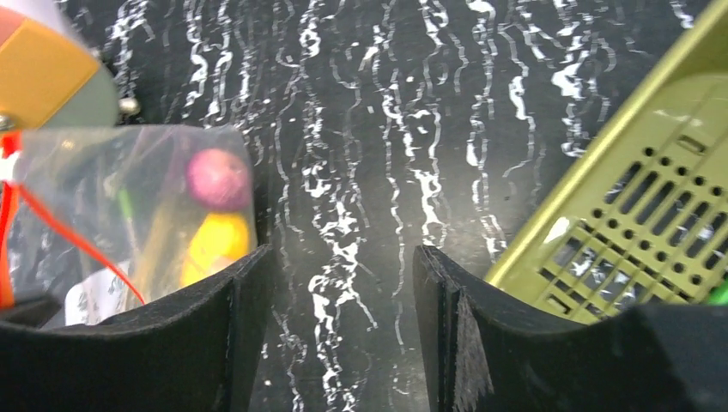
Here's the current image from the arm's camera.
The camera sees pixel (354, 249) at a depth of 16.6 inches.
The camera sees pixel (87, 87) at a depth of 17.4 inches.
The camera sees pixel (19, 315) at a depth of 8.6 inches.
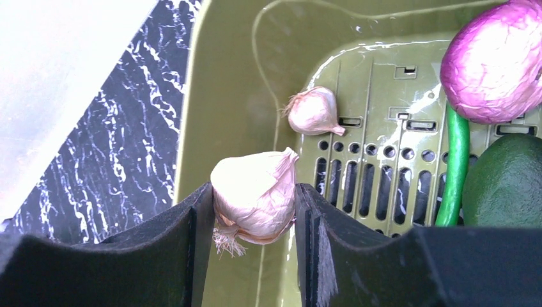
The camera sees pixel (203, 158) at a depth of 7.7 inches.
The camera sees pixel (408, 119) at a depth of 9.7 inches.
The camera sees pixel (162, 19) at a depth of 18.0 inches.
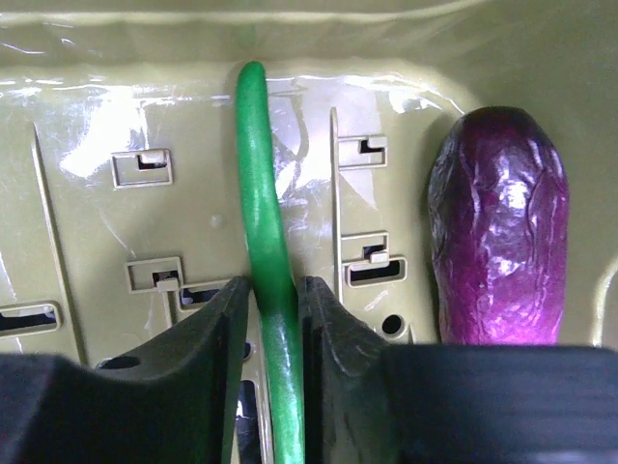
The camera sees pixel (547, 312) at a depth of 5.2 inches.
The camera sees pixel (19, 66) at a depth of 4.6 inches.
The camera sees pixel (594, 335) at a depth of 5.2 inches.
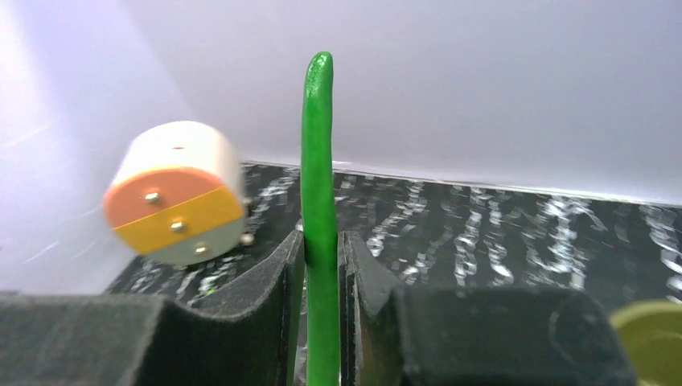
The camera sees pixel (640, 317) at a depth of 12.1 inches.
The camera sees pixel (343, 251) at a depth of 5.1 inches.
The camera sees pixel (547, 300) at a depth of 1.3 inches.
